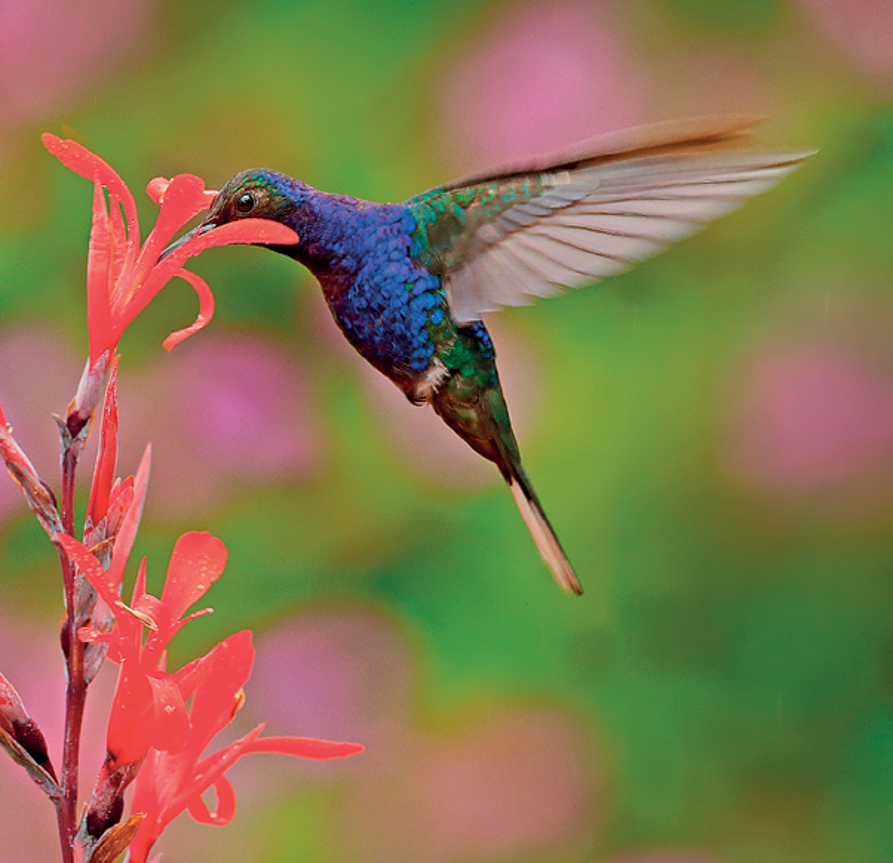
[request] The length of the hummingbird at pixel (500, 258) is what?
[reply] ~15.3 cm
[request] will need to grip the red flower at pixel (137, 261), how wide is it
[reply] ~4.6 cm
[request] Based on this photo, what's the distance between the hummingbird at pixel (500, 258) and the red flower at pixel (137, 261)?
[reply] ~9.6 cm
[request] In terms of depth, which comes first from the camera: the hummingbird at pixel (500, 258) or the red flower at pixel (137, 261)?
[reply] the red flower
